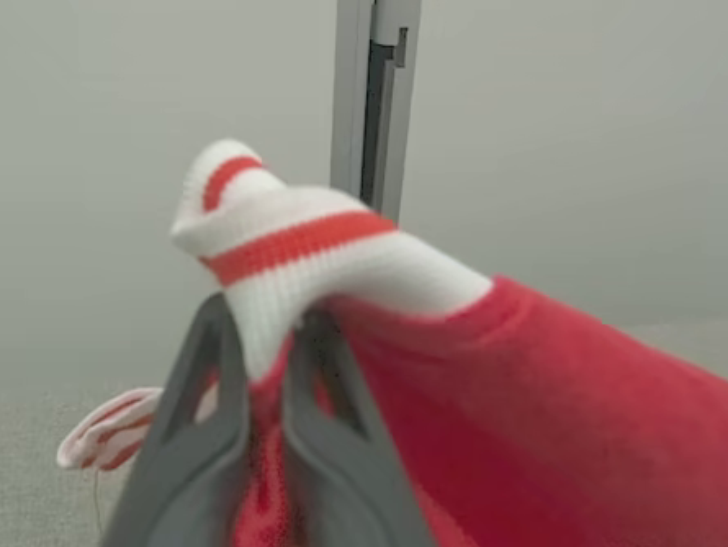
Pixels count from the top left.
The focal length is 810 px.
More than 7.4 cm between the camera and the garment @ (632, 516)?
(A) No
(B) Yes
(B) Yes
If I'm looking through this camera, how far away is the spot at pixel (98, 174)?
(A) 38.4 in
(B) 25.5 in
(B) 25.5 in
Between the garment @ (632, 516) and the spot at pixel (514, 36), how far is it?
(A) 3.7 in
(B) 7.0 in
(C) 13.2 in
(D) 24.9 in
(D) 24.9 in
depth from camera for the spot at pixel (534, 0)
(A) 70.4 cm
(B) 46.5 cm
(A) 70.4 cm
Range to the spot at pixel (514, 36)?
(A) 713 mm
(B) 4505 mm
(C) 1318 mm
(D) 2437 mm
(A) 713 mm
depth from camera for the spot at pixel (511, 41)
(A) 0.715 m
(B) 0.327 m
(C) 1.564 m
(A) 0.715 m
